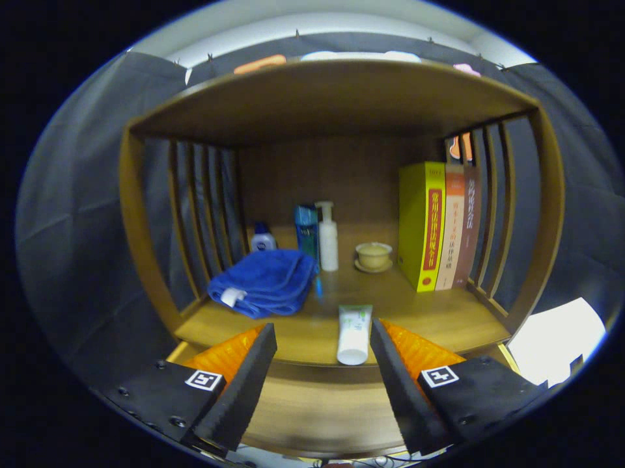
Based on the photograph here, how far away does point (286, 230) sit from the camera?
552mm

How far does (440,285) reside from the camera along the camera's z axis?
389 millimetres

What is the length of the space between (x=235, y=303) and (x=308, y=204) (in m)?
0.314

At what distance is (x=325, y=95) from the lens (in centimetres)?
24.6

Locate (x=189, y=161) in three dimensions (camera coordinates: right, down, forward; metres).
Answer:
(-0.240, -0.163, 0.341)

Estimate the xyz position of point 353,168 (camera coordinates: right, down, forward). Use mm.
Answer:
(95, -179, 474)

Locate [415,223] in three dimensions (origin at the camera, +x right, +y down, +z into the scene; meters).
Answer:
(0.208, -0.027, 0.399)

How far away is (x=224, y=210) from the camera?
18.96 inches

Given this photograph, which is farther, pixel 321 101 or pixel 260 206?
pixel 260 206

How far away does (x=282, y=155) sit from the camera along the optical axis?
0.492m

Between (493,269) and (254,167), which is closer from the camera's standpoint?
(493,269)

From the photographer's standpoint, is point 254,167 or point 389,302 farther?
point 254,167

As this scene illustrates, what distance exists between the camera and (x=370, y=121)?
1.199 feet

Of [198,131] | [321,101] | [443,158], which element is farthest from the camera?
[443,158]

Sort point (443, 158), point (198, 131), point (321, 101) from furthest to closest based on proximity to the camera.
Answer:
point (443, 158), point (198, 131), point (321, 101)

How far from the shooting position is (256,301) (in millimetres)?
322

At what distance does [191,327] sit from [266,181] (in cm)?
41.9

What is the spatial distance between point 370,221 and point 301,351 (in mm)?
368

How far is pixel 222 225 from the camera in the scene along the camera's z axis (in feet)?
1.535

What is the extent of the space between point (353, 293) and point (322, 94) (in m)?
0.420

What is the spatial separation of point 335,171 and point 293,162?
10.4 cm

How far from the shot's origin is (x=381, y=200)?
487 millimetres

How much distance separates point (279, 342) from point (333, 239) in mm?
281
